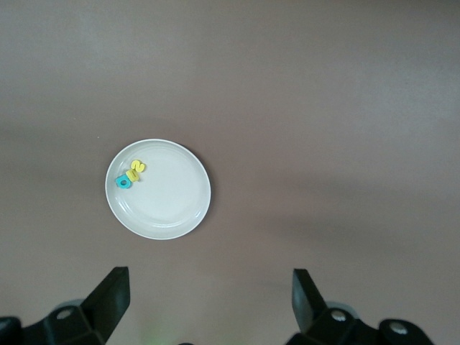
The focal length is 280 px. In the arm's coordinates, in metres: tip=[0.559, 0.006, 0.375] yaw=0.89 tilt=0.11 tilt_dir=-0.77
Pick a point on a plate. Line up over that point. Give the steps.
Plate: pixel (163, 205)
Where the gripper would land: (225, 160)
Gap right in the image ≈ -0.125 m
Gap up in the image ≈ -0.087 m
Image right, in the arm's axes = (cos(yaw), sin(yaw)) = (cos(0.89), sin(0.89)) = (0.629, 0.777)
Image up, in the arm's axes = (-sin(yaw), cos(yaw)) = (-0.777, 0.629)
Move = gap right · image right + gap up · image up = -0.125 · (0.629, 0.777) + (-0.087) · (-0.777, 0.629) = (-0.011, -0.152) m
New position = tip + move = (0.559, 0.006) + (-0.011, -0.152) = (0.548, -0.146) m
Length of the move = √((-0.011)² + (-0.152)²) = 0.152 m
Lined up to begin with (within 0.02 m)? 0.152 ≥ 0.02, so no
